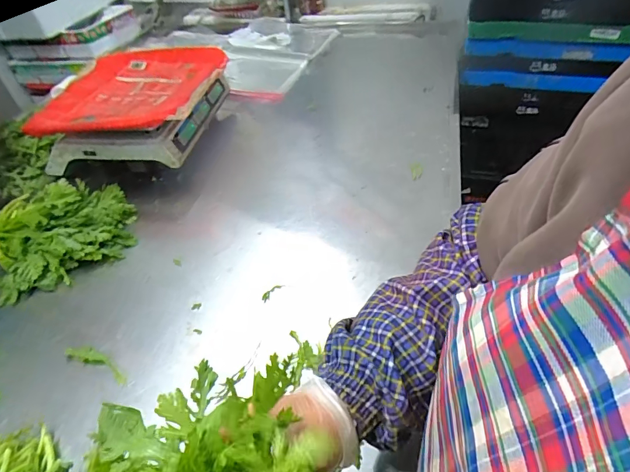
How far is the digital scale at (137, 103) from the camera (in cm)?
80.7
